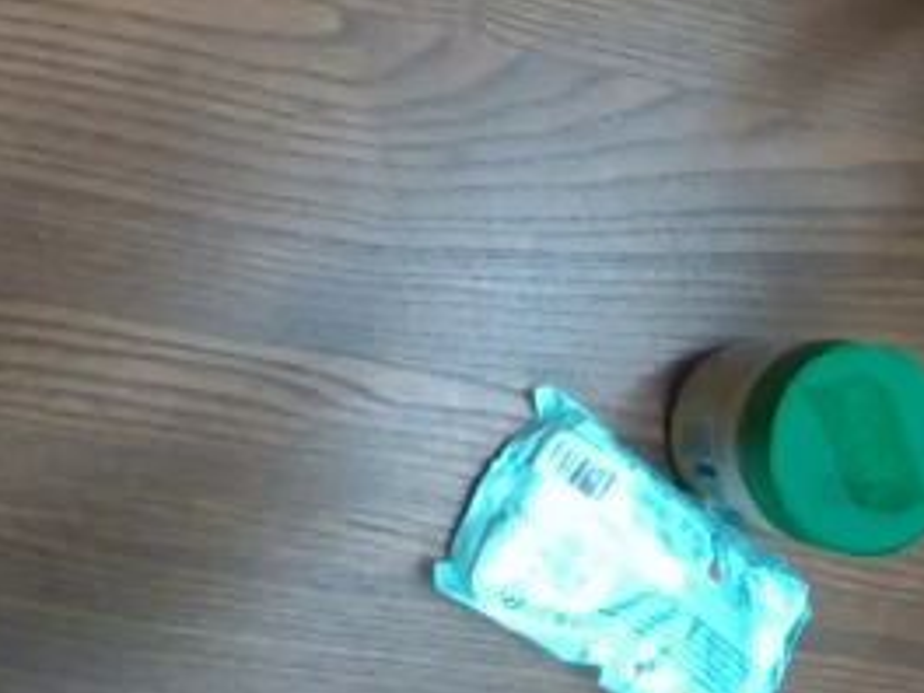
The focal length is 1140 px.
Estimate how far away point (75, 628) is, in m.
0.372
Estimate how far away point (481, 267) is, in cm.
41.3
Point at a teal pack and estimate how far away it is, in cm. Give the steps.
Location: (600, 565)
Opposite edges: (484, 481), (784, 667)
Span in the image = √((784 - 484)² + (667 - 481)²) = 353 px
Real span ≈ 12.0 cm
Depth = focal length × real span / span in the image = 1140 × 12.0 / 353 = 38.8 cm
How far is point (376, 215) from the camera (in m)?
0.407
